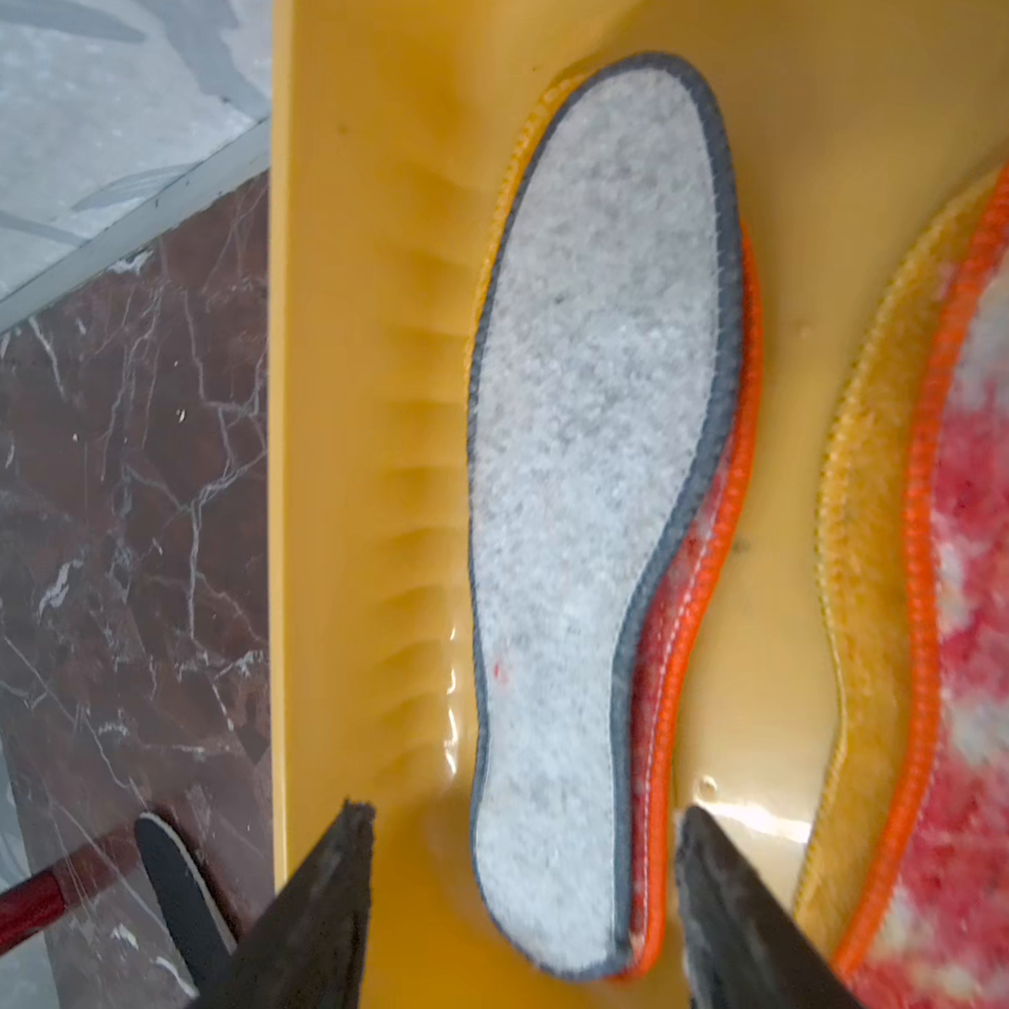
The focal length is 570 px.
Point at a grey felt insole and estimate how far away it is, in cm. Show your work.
Location: (606, 348)
Edge pixels: (526, 954), (648, 56)
Size in pixels = sqrt((648 - 526)**2 + (954 - 56)**2) = 906 px
Actual size ~ 25.7 cm
Depth = focal length * actual size / size in pixels = 570 * 25.7 / 906 = 16.2 cm
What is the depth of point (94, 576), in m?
0.41
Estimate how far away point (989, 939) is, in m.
0.13
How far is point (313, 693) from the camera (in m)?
0.19
